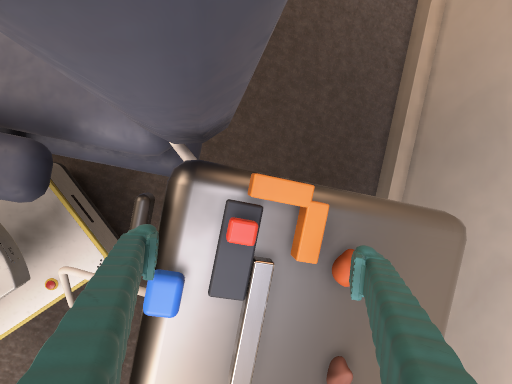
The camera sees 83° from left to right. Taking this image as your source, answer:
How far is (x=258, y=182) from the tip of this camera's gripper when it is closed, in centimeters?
9.9

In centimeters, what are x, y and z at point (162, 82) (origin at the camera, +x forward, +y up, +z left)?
(18.3, 6.9, 5.9)

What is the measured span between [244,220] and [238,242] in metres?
0.028

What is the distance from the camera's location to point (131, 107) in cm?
24.5

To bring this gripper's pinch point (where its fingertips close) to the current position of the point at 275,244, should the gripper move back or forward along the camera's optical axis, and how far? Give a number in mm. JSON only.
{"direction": "forward", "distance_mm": 116}

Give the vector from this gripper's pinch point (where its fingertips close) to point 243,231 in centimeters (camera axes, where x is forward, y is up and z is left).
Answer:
(5.8, 1.9, 1.4)

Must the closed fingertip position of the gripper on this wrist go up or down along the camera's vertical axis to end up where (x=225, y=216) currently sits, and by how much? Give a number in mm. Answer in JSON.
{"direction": "up", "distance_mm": 35}

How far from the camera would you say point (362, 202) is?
0.442m

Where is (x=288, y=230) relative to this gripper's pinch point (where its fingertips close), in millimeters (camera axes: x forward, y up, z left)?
(118, 12, -48)

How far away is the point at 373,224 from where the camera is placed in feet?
1.427

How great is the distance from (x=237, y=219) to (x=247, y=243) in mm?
32

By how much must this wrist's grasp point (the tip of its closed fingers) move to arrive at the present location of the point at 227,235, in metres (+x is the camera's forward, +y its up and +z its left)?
(0.059, 0.014, 0.033)

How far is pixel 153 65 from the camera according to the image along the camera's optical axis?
154 millimetres

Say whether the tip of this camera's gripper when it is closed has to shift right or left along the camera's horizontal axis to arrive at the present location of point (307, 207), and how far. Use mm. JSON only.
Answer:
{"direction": "right", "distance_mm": 67}

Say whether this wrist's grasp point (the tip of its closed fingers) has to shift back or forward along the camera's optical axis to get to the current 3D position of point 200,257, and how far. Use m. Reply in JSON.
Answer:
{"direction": "forward", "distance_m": 0.100}

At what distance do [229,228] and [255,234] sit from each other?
3.3 centimetres

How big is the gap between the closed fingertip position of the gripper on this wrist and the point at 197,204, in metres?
0.132

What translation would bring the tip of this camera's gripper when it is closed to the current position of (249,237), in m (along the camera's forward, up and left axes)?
(0.059, 0.011, 0.006)

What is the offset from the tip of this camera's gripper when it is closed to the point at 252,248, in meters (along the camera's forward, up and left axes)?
(0.087, -0.007, 0.003)

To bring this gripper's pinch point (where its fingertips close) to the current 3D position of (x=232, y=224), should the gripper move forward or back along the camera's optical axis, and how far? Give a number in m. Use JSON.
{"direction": "forward", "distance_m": 0.055}
